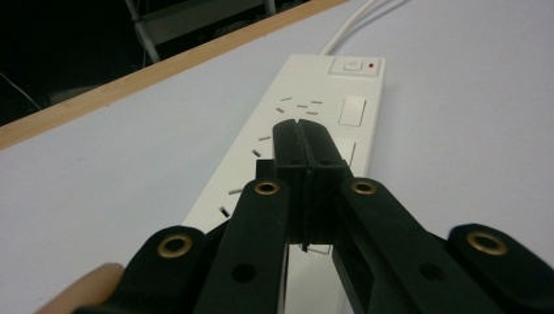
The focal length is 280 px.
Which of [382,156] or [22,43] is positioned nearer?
[382,156]

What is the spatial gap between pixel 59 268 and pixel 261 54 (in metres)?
0.277

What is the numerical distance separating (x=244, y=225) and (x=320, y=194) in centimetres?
3.1

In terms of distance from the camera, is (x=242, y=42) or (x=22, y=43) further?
(x=22, y=43)

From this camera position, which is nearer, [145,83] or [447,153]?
[447,153]

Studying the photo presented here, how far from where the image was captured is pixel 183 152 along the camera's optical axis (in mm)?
232

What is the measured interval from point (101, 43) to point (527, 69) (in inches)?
73.37

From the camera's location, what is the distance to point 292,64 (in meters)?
0.255

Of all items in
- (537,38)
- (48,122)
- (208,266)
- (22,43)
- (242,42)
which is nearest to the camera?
(208,266)

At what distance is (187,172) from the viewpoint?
0.216 m

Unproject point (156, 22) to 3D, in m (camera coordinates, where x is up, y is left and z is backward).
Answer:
(0.744, 0.671, -1.562)

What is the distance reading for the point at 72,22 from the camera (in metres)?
1.458

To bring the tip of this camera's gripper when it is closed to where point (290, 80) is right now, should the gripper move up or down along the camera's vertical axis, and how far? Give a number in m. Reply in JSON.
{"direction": "up", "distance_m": 0.066}

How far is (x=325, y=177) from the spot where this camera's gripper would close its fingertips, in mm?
26

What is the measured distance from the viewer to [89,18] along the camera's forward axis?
4.823ft

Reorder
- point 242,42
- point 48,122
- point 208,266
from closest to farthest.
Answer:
point 208,266
point 48,122
point 242,42

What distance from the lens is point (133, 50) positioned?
1.638m

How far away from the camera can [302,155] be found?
0.309 feet

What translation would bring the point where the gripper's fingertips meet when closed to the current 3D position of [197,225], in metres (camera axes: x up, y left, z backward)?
(-0.034, 0.052, -0.039)

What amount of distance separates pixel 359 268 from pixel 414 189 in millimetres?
119

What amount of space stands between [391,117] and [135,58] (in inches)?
71.16

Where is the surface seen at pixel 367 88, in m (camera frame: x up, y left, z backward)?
(0.052, -0.069, -0.215)

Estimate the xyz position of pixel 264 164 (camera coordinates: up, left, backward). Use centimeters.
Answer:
(-0.2, 0.4, -10.0)

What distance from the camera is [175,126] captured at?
261 millimetres

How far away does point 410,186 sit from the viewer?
0.177 m

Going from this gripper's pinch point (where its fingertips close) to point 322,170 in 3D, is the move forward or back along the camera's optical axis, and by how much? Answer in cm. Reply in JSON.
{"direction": "back", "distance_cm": 2.6}

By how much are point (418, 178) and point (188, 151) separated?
0.172 meters
